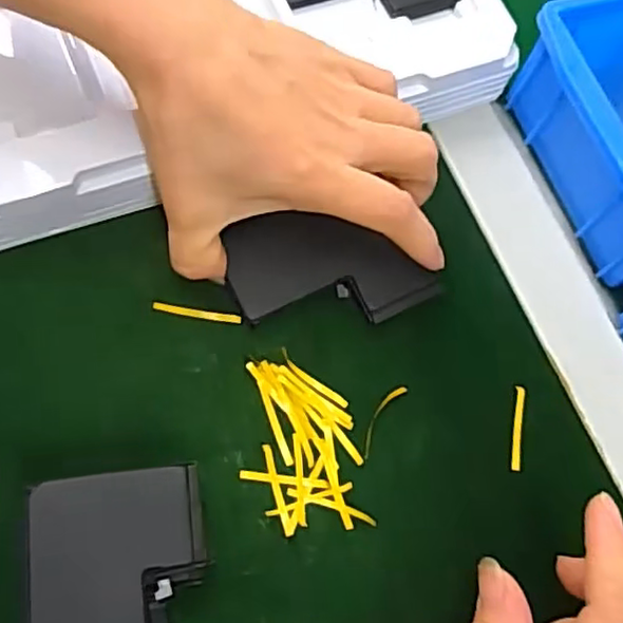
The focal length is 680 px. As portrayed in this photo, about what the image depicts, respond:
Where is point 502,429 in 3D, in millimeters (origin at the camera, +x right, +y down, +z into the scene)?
(87, 54, 315)

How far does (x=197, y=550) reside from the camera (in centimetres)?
25.5

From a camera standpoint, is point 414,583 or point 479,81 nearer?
point 414,583

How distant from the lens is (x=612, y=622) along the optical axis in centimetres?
21.7

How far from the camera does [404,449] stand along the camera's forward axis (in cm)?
30.3

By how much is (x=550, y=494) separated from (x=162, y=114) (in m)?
0.231

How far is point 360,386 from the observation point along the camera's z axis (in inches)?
12.12

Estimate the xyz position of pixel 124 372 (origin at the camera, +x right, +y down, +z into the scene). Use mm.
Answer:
(-82, 27, 294)

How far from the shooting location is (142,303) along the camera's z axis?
307mm

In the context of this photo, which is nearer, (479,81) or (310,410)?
(310,410)

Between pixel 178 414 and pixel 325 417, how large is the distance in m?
0.065

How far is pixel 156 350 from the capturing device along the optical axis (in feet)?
0.984

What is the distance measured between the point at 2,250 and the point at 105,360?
0.234 ft

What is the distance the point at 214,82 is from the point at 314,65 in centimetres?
4.9

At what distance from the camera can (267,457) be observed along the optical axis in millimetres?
291

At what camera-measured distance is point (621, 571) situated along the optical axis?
0.740ft

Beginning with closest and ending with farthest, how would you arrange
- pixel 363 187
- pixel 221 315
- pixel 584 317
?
pixel 363 187
pixel 221 315
pixel 584 317

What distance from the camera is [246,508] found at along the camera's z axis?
0.927 feet

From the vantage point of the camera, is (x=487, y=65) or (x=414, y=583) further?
(x=487, y=65)

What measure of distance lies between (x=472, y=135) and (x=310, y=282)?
0.437 feet

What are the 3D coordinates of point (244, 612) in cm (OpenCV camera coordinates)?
(-2.7, 12.0, 26.7)

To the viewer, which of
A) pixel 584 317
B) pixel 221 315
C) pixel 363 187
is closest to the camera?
pixel 363 187

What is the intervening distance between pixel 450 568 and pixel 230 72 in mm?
216
